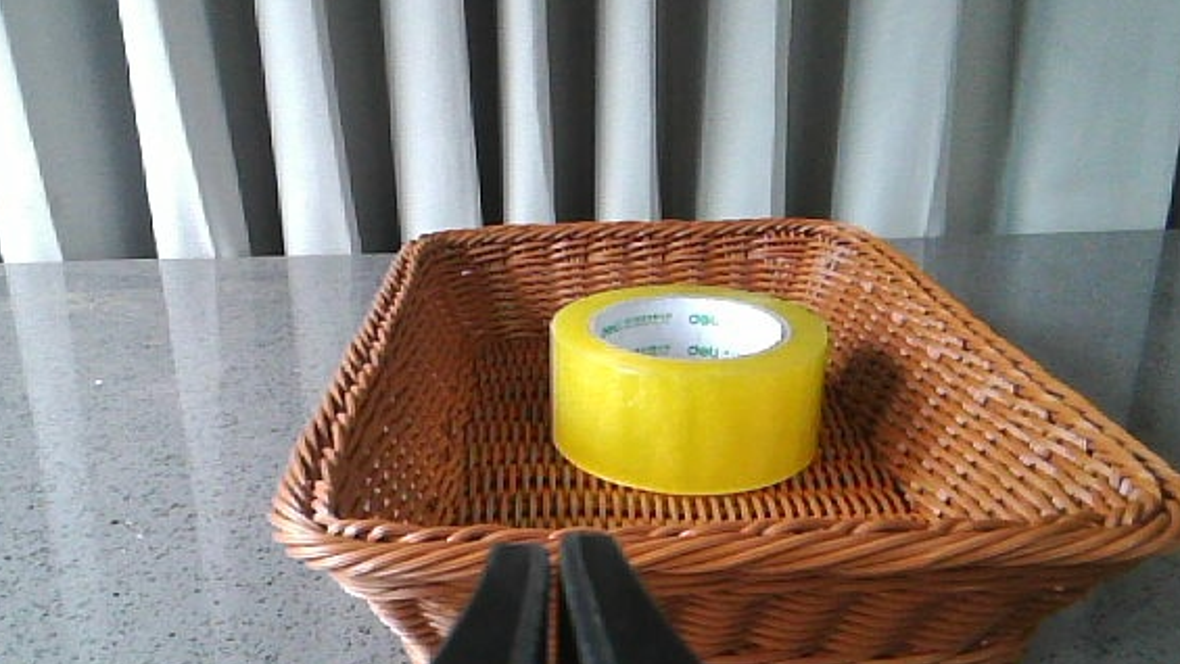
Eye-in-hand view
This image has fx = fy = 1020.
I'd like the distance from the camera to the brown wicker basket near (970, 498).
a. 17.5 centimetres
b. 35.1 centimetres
b
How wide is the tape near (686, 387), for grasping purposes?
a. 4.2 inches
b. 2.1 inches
a
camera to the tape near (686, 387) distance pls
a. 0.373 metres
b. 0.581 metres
a
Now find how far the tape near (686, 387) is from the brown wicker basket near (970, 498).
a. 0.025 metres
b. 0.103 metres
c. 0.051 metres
b
